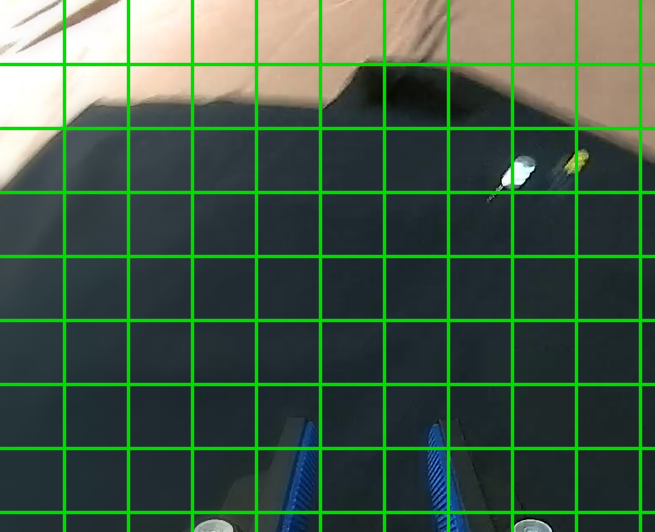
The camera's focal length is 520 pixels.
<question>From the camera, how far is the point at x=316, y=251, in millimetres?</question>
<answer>229</answer>
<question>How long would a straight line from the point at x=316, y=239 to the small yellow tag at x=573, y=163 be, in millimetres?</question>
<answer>130</answer>
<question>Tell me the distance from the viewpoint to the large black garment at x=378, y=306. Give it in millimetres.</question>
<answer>207</answer>
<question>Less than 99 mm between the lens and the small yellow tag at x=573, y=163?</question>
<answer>No.</answer>
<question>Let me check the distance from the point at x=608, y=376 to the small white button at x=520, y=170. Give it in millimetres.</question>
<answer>110</answer>
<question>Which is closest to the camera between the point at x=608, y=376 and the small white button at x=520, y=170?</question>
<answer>point at x=608, y=376</answer>
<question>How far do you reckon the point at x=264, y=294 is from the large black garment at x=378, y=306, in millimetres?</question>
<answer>47</answer>
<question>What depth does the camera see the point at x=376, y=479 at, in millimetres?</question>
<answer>167</answer>
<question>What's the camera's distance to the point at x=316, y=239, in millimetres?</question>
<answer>233</answer>
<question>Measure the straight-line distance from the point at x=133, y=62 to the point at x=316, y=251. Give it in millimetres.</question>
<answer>293</answer>
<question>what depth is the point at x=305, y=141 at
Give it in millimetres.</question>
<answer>275</answer>
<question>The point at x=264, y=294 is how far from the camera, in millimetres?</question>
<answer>219</answer>
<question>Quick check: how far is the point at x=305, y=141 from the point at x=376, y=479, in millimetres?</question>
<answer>174</answer>
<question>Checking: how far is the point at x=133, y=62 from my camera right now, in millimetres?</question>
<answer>410</answer>
